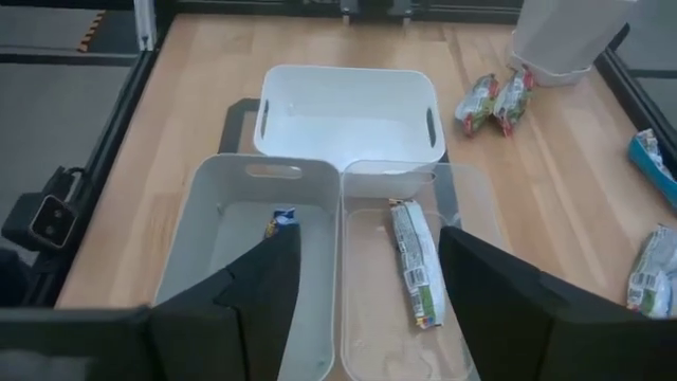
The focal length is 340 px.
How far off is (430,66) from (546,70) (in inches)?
6.78

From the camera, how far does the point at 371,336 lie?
0.323m

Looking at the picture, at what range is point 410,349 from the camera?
31.9 centimetres

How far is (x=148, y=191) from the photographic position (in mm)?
402

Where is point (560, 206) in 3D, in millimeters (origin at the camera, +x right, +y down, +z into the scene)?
(271, 20, 415)

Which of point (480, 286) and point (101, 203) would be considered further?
point (101, 203)

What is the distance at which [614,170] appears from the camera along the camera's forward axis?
17.67 inches

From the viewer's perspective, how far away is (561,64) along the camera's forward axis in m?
0.502

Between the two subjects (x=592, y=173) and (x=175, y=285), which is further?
(x=592, y=173)

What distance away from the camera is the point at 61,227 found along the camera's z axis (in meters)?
0.347

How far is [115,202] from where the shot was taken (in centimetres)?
39.3

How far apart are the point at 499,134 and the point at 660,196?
20.6 cm

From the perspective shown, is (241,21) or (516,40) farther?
(241,21)

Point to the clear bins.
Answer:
[372, 286]

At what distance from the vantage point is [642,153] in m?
0.440

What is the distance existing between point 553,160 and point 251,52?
0.473 meters

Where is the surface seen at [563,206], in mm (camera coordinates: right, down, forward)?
(275, 20, 415)

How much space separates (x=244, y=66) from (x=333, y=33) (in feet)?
0.546
